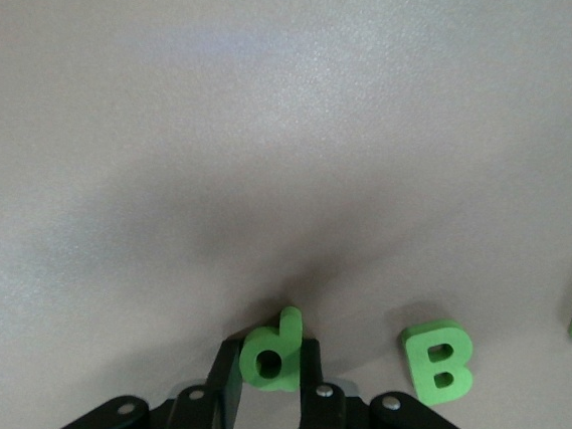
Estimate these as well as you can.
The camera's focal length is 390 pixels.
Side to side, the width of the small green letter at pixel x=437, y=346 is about 2.4 centimeters.
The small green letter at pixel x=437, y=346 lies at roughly 15.4 centimeters from the camera.
